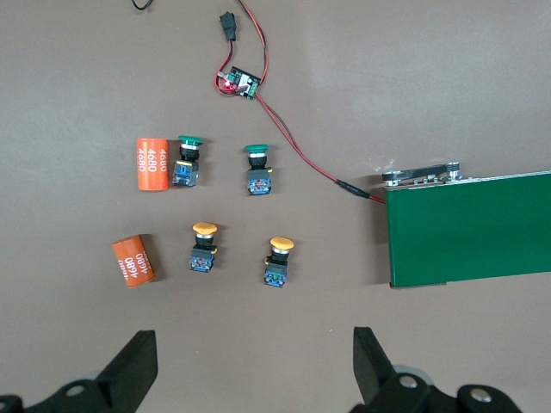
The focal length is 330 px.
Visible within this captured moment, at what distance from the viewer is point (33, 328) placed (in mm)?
619

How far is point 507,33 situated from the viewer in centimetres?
49.7

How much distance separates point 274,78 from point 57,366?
664 millimetres

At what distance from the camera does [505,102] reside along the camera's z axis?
51.6 cm

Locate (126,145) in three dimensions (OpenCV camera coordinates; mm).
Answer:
(-252, -107, 553)

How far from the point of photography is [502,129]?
52.3 centimetres

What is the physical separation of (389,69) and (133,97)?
0.41m

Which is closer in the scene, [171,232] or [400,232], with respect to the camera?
[400,232]

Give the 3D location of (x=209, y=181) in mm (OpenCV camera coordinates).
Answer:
(-115, -47, 560)

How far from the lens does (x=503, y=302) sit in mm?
576

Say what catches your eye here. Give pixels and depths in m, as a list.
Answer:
- long dark-green conveyor belt (470,228): 0.485 m

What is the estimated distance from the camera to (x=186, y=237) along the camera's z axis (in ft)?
1.90

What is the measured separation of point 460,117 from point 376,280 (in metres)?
0.30

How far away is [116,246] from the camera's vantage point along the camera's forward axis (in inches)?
21.44

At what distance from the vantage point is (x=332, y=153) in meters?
0.54

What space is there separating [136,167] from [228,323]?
31.7cm

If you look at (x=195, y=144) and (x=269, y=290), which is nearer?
(x=195, y=144)

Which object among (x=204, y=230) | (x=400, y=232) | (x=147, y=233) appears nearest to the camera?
(x=400, y=232)
